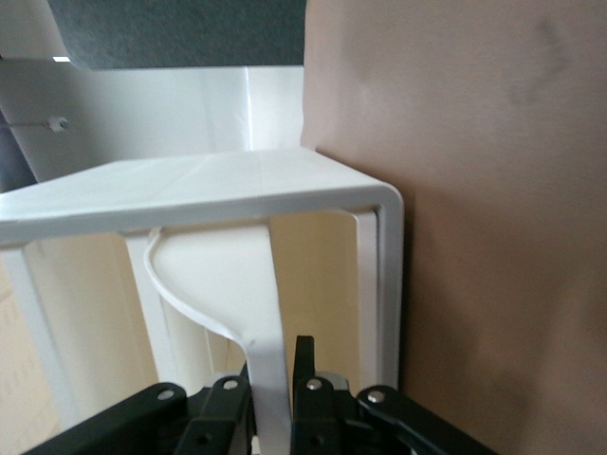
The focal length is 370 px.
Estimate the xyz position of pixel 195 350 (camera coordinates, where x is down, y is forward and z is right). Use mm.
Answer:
(80, 248, -75)

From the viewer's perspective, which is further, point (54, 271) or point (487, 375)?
point (54, 271)

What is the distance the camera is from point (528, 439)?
5.35 inches

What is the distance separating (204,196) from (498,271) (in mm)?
154

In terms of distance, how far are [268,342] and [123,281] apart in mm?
249

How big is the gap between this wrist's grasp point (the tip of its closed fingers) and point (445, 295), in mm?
92

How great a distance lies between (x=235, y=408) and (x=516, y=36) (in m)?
0.154

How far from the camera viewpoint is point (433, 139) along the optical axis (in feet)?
0.632

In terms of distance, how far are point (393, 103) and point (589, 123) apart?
0.152m

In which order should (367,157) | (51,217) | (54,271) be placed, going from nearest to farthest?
(51,217), (54,271), (367,157)

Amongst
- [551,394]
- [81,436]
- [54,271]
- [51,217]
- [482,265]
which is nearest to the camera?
[81,436]

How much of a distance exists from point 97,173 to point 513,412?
0.393 metres

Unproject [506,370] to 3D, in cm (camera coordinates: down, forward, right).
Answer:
(5.5, 14.6, 8.0)

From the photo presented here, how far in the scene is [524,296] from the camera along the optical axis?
0.134 m

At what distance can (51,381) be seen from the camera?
225mm

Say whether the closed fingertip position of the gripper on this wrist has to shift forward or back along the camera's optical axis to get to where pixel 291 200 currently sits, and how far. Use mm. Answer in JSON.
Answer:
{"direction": "forward", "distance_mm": 39}

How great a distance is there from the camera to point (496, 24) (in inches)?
5.44

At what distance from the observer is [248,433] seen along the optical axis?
0.369 feet

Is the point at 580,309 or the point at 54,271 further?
the point at 54,271

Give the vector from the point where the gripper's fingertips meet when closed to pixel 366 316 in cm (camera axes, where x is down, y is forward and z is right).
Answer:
(-0.6, 8.0, 5.0)

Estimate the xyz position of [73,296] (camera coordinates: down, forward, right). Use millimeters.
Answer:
(43, 245, -156)

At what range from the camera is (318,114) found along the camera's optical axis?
0.497 meters

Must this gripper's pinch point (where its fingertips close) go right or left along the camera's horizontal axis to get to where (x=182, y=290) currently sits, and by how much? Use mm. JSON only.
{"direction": "left", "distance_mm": 42}

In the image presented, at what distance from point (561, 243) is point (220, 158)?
389mm

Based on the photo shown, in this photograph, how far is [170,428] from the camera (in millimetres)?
106

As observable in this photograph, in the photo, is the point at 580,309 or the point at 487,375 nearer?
the point at 580,309

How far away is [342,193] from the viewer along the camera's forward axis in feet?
0.682
